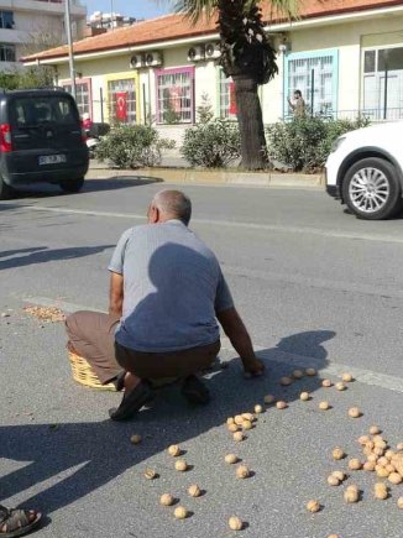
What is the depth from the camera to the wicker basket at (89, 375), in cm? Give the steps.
Opposite edges: (68, 352), (116, 390)
True span across the line of sight ≈ 33.5 cm
Span in pixels = √((116 − 68)² + (390 − 352)²) = 61 px
Focal length ≈ 820 px
Distance = focal length × true span ÷ span in pixels = 820 × 33.5 ÷ 61 = 450.3 cm
